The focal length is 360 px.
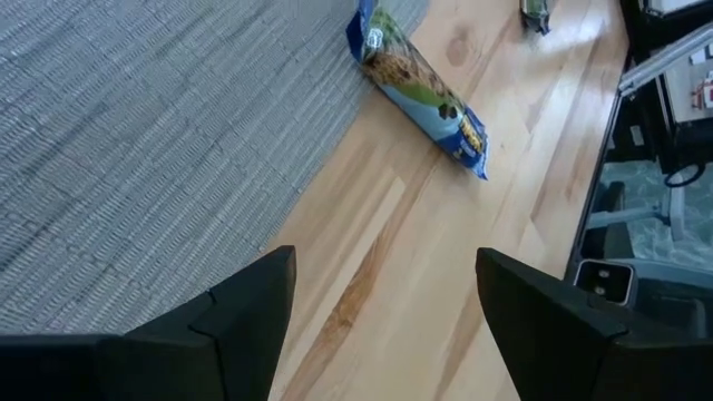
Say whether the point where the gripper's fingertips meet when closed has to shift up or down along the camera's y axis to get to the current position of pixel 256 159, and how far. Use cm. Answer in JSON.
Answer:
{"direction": "up", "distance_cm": 3.7}

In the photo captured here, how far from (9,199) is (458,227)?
218 millimetres

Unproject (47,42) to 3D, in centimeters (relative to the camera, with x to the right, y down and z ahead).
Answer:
(-9.2, -4.8, 10.6)

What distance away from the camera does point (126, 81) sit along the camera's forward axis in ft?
0.390

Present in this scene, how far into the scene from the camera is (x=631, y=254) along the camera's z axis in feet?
4.329

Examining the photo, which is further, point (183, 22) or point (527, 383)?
point (183, 22)

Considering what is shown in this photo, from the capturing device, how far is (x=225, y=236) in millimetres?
140

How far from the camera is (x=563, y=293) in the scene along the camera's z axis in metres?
0.075

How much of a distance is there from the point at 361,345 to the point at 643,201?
1297mm

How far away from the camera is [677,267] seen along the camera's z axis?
1.057 m

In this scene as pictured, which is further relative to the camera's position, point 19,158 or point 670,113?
point 670,113

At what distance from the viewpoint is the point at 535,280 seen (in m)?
0.081

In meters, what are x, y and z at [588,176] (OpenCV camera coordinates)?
(0.261, -0.031, 0.406)

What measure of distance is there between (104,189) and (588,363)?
13.7 cm

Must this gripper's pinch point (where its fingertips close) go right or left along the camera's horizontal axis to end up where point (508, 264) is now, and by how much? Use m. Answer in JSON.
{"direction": "right", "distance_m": 0.027}

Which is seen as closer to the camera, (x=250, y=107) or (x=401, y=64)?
(x=250, y=107)

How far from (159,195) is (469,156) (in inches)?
6.85

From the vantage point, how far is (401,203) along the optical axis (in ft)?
0.676

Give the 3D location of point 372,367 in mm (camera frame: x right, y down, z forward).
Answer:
(7, 87, 190)

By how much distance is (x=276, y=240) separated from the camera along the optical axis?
0.155m

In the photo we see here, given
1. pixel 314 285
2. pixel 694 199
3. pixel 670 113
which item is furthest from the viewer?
pixel 694 199

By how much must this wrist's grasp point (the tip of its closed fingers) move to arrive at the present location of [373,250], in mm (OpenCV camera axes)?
(-2, 6, 83)

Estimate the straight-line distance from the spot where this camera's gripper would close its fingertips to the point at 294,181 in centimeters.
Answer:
7.1

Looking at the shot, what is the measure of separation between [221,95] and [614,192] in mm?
1494

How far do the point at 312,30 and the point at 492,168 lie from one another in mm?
170

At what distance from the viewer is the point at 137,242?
12.1 cm

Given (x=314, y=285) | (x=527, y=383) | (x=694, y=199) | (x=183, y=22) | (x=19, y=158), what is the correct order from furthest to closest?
(x=694, y=199) → (x=314, y=285) → (x=183, y=22) → (x=19, y=158) → (x=527, y=383)
